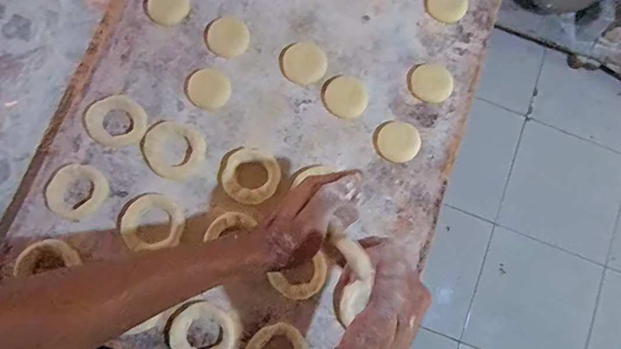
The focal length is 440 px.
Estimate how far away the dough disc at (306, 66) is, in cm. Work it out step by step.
Edge pixels: (279, 63), (327, 63)
Real size ≈ 5.5 cm
Size in pixels = 327 − 279 = 48 px
Distance from the camera = focal length × real size / size in pixels = 440 × 5.5 / 48 = 50.4 cm
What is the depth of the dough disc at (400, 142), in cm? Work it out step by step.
Edge pixels: (373, 142), (421, 142)
Real size ≈ 5.3 cm
Size in pixels = 421 − 373 = 48 px
Distance from the camera = focal length × real size / size in pixels = 440 × 5.3 / 48 = 48.6 cm
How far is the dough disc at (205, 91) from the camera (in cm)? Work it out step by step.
Edge pixels: (184, 88), (231, 88)
Real size ≈ 5.3 cm
Size in pixels = 231 − 184 = 47 px
Distance from the camera = focal length × real size / size in pixels = 440 × 5.3 / 47 = 49.6 cm
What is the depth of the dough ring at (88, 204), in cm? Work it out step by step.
Edge pixels: (44, 191), (109, 191)
Real size ≈ 6.7 cm
Size in pixels = 109 − 44 = 65 px
Distance from the camera = focal length × real size / size in pixels = 440 × 6.7 / 65 = 45.4 cm
